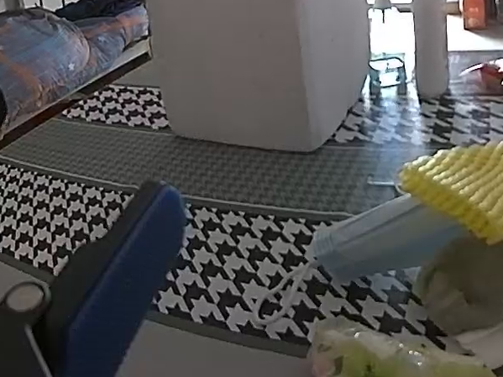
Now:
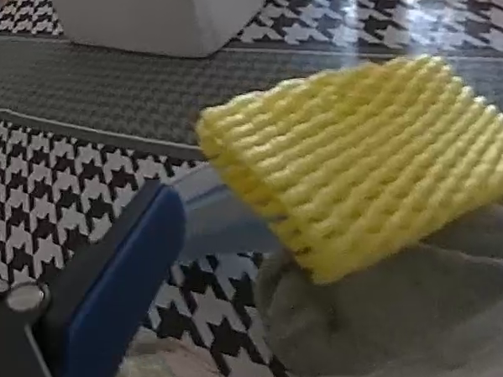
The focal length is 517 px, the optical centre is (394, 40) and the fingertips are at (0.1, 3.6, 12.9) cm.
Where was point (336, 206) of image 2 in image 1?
[493, 206]
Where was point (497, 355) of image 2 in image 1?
out of view
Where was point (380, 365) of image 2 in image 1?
[502, 320]
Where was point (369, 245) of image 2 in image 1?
out of view
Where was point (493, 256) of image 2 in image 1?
out of view
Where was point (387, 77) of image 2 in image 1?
[490, 152]
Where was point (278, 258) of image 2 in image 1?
[431, 264]
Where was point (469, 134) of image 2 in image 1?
out of view
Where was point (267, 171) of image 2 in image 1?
[455, 190]
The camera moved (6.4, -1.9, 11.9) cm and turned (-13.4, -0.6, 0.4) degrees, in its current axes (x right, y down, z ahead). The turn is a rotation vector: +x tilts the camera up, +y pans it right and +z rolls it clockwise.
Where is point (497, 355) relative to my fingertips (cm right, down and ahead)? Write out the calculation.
Same point in image 1: out of view, so can't triangulate
Estimated depth ≈ 13.9 cm
Right of the camera ≈ 3.3 cm
Down from the camera ≈ 10.0 cm
Offset = (right, down, depth) - fingertips = (3.3, 10.0, 13.9) - (0.1, 3.6, 12.9) = (3.2, 6.4, 1.0) cm
Would closing now pinch that exact spot? no
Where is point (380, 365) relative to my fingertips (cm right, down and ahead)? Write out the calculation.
Same point in image 1: (502, 320)
Lens distortion: large, but it has little effect on this depth
With the camera's turn undone = (502, 320) rotated by (13.4, 0.6, -0.4) degrees = (499, 179)
Disparity in y = 179 - 365 = -186 px
Pixels from centre = 179 - 40 = 139 px
Depth = (focal length * move down - pixels from centre * move ahead) / disparity = (517 * (-1.9) - 139 * 11.9) / (-186) = (-982.3 - 1654.1) / (-186) = -2636.4 / (-186) = 14.2 cm
Right of the camera ≈ -0.4 cm
Down from the camera ≈ 10.5 cm
Offset = (right, down, depth) - fingertips = (-0.4, 10.5, 14.2) - (0.1, 3.6, 12.9) = (-0.5, 6.9, 1.3) cm
Would closing now pinch that exact spot? no
